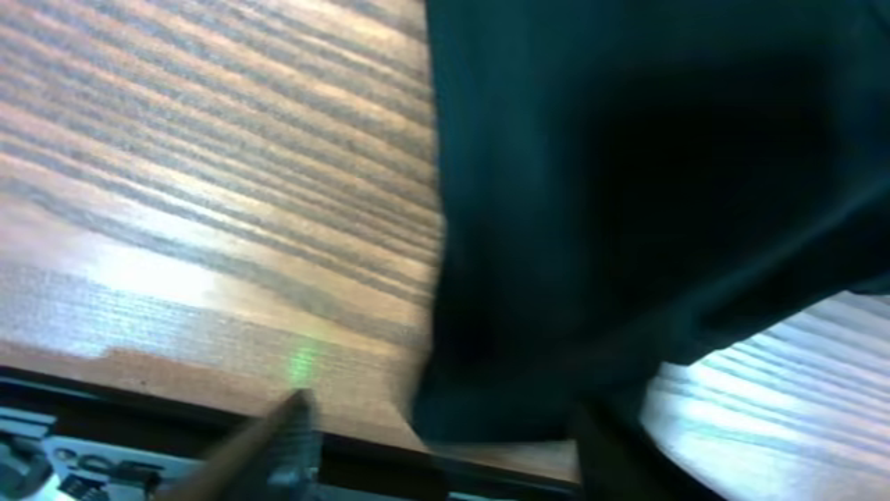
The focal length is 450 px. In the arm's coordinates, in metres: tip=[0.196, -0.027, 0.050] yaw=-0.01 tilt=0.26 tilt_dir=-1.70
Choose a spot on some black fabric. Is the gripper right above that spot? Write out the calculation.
Black fabric: pixel (665, 127)
Where the gripper would land: (451, 226)
Offset right in the picture ≈ 0.056 m
Offset up in the picture ≈ 0.037 m
Picture right, in the arm's axes = (cos(yaw), sin(yaw)) = (cos(-0.01), sin(-0.01)) = (1.000, -0.010)
Picture up, in the arm's axes = (-sin(yaw), cos(yaw)) = (0.010, 1.000)
Move = offset right · picture right + offset up · picture up = 0.056 · (1.000, -0.010) + 0.037 · (0.010, 1.000) = (0.056, 0.036) m
New position = tip + move = (0.196, -0.027) + (0.056, 0.036) = (0.252, 0.009) m
Length of the move = √(0.056² + 0.036²) = 0.067 m
Lined up (within 0.02 m)? 0.067 ≥ 0.02, so no
